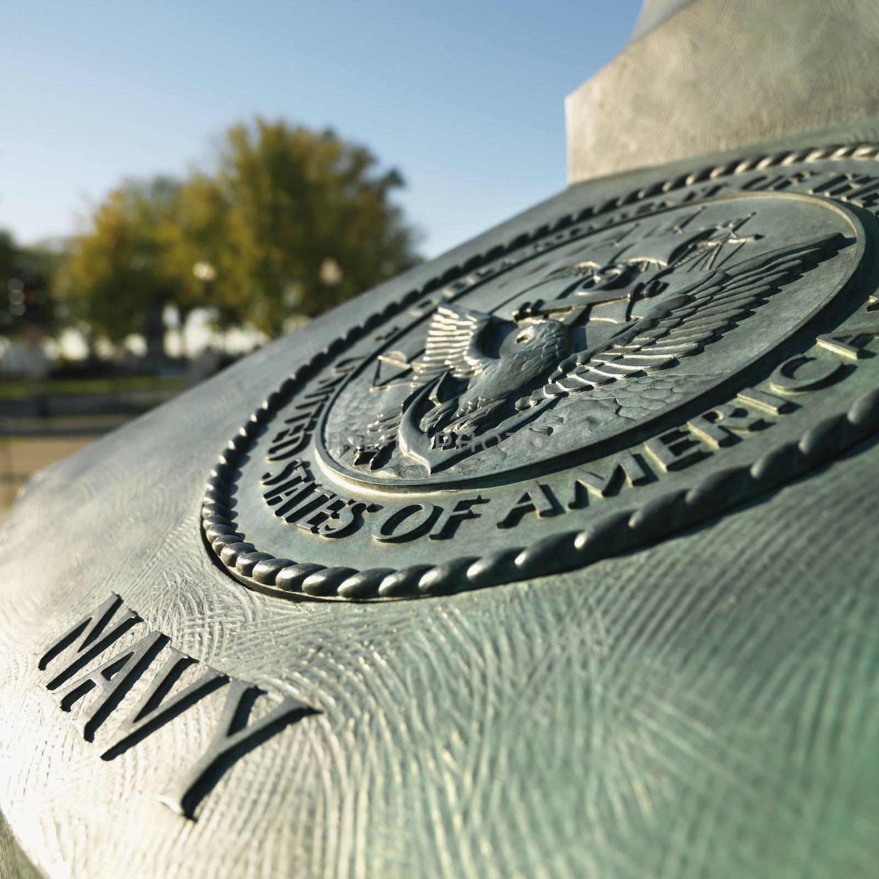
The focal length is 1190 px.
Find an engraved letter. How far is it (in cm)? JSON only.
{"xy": [231, 743], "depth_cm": 38.6}
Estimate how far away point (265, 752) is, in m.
0.384
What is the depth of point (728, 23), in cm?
65.9
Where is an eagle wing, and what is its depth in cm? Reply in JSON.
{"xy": [688, 319], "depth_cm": 48.0}
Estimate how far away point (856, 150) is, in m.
0.561
